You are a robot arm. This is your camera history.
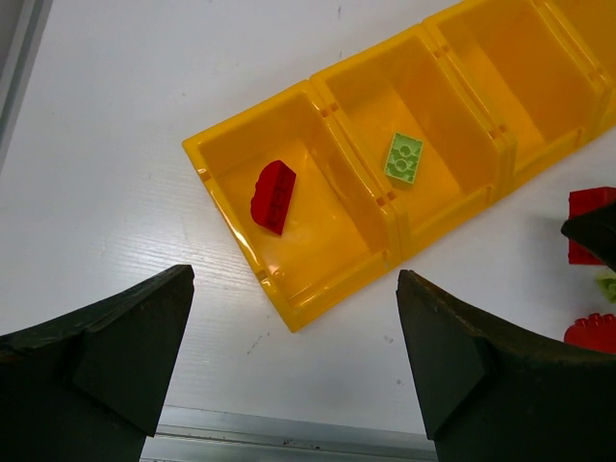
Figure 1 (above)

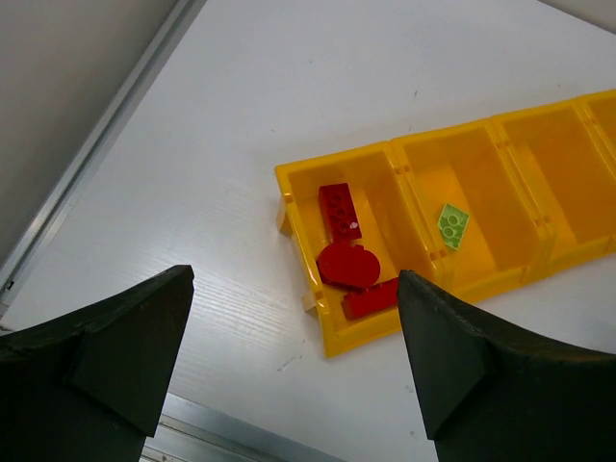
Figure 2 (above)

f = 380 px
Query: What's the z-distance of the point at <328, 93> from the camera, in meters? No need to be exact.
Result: 0.47 m
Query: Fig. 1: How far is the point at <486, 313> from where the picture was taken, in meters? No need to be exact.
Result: 0.10 m
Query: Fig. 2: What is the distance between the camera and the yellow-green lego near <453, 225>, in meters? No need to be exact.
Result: 0.42 m
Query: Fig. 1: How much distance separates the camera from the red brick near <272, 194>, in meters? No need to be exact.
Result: 0.34 m
